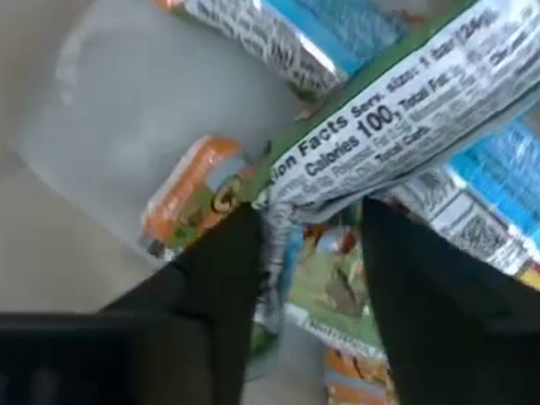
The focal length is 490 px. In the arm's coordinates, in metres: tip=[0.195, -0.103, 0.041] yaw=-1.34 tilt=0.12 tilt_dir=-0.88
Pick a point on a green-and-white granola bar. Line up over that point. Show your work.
Green-and-white granola bar: pixel (432, 90)
Going straight down, the gripper lands at: (315, 224)
Error right in the image: about 0.022 m
Error up in the image: about 0.032 m
Image right, in the arm's axes = (cos(yaw), sin(yaw)) = (cos(-1.34), sin(-1.34)) = (0.229, -0.973)
Image up, in the arm's axes = (-sin(yaw), cos(yaw)) = (0.973, 0.229)
Move = error right * image right + error up * image up = 0.022 * (0.229, -0.973) + 0.032 * (0.973, 0.229) = (0.036, -0.014) m
Target = tip + move = (0.195, -0.103) + (0.036, -0.014) = (0.231, -0.117) m
Distance to move = sqrt(0.036^2 + (-0.014)^2) = 0.039 m
Lined up to begin with (within 0.02 m)? 0.039 >= 0.02, so no
